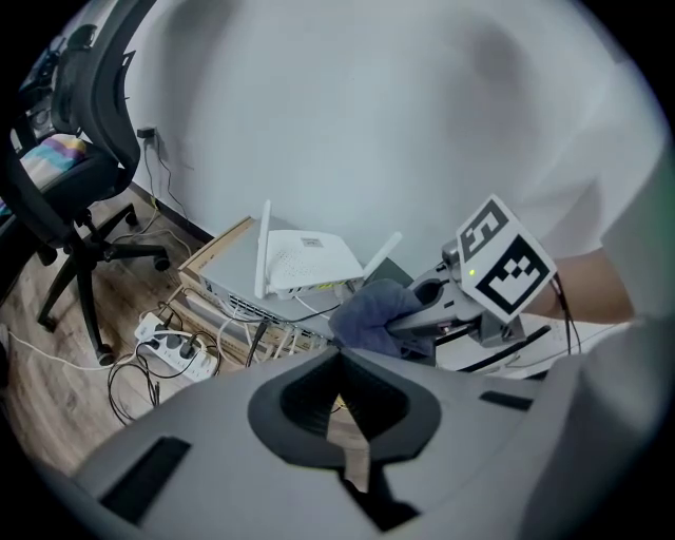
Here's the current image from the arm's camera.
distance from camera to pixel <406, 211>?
It's about 0.319 m away.
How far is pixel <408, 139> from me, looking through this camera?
About 0.227 m.
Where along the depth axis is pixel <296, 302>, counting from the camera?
0.234 m or so.
